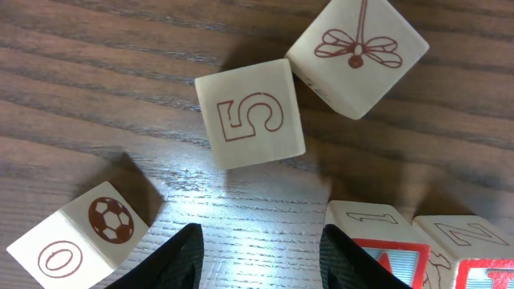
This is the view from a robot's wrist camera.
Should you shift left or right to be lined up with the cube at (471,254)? Right, judging by the image.
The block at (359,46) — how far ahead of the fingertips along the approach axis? Estimated 0.9 centimetres.
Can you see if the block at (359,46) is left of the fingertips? nope
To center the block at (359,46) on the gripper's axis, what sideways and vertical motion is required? The gripper should go 3.0 centimetres to the right and 6.5 centimetres up.
